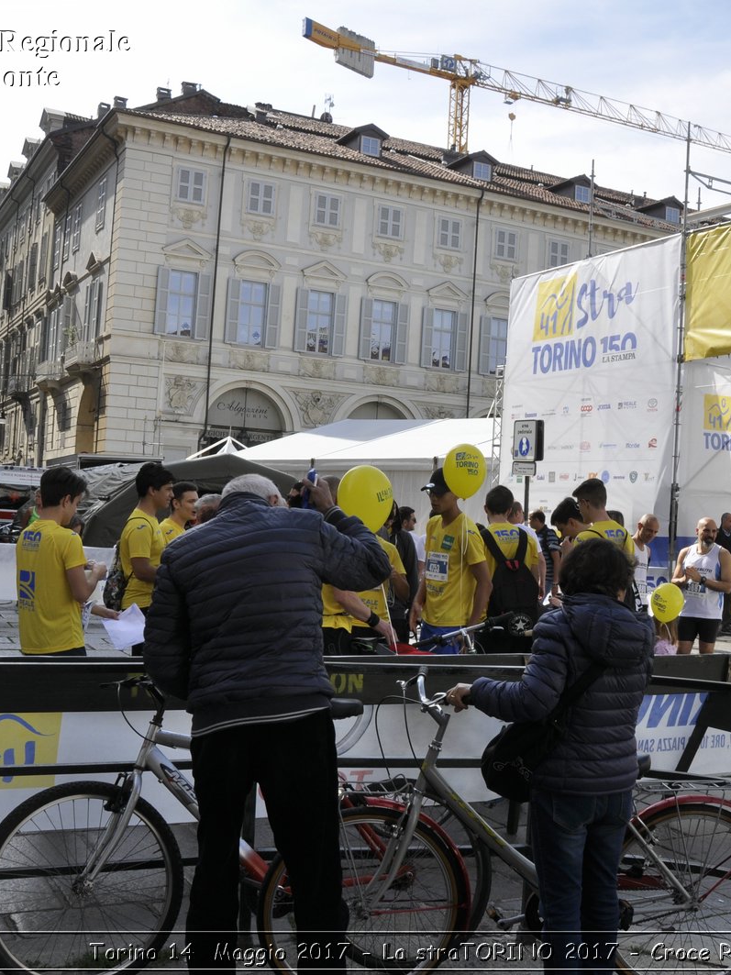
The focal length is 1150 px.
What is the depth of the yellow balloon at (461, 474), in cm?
766.4
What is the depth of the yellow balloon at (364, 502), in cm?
613.7
